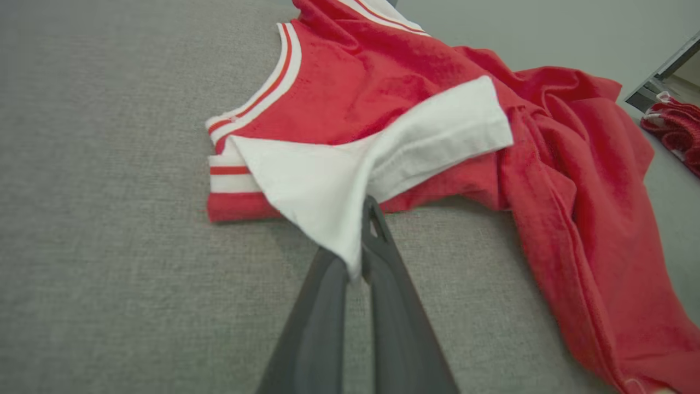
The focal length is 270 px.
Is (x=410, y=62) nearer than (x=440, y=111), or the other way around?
(x=440, y=111)

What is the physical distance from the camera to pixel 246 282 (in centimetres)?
11.1

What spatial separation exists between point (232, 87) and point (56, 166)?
0.101 metres

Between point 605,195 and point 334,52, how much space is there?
0.730 ft

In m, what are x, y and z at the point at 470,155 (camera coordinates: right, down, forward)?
(0.064, -0.017, 0.141)

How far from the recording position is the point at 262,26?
23.8 cm

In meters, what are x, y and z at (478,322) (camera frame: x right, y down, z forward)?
(0.064, 0.066, 0.129)

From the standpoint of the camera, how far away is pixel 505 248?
0.516ft

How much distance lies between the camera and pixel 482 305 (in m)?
0.134

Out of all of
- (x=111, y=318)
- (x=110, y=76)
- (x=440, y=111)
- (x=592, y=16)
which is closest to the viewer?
(x=111, y=318)

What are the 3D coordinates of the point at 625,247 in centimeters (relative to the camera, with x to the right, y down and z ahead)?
(15.7, 3.3, 14.4)

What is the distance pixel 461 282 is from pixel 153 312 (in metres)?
0.138

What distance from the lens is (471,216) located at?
0.164 m

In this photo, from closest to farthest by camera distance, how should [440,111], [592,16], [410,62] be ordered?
1. [440,111]
2. [410,62]
3. [592,16]

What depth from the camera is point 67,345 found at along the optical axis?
0.085 m

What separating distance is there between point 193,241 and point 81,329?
0.047 metres

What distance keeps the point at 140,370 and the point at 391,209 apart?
0.124 m

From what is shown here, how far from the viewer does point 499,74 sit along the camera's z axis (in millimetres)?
254

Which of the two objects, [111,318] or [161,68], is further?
[161,68]

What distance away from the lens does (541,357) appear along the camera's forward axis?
129 millimetres

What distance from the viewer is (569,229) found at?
0.437ft

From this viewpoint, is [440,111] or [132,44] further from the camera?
[132,44]

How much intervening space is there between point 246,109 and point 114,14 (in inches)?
6.08
